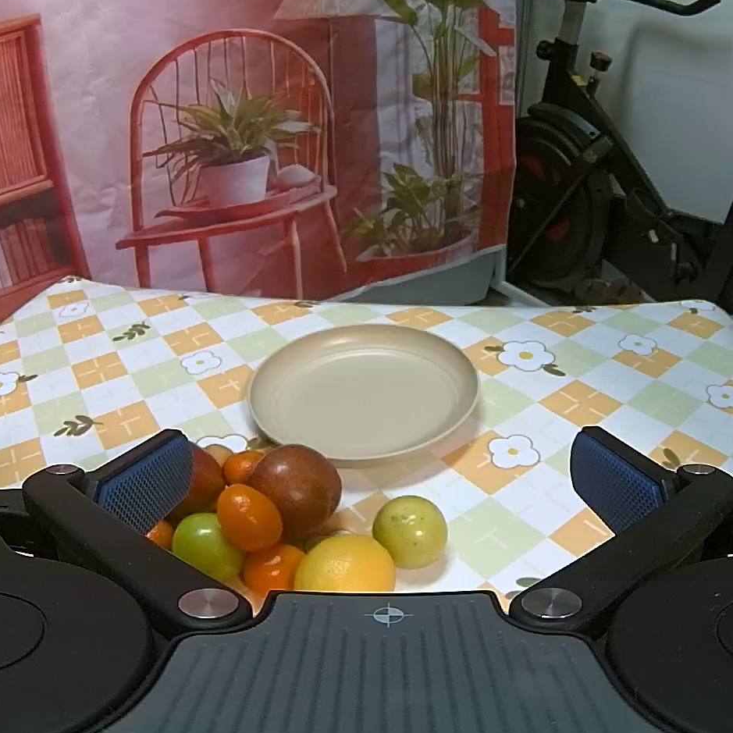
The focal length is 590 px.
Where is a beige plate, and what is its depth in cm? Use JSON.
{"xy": [358, 393], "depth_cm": 51.5}
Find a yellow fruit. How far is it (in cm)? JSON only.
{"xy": [340, 562], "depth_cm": 29.7}
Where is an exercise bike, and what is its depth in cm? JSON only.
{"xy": [588, 206], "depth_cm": 138.8}
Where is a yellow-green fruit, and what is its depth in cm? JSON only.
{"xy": [410, 527], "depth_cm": 33.3}
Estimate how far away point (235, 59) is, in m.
0.99
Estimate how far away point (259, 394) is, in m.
0.50
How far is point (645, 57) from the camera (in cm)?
139.5
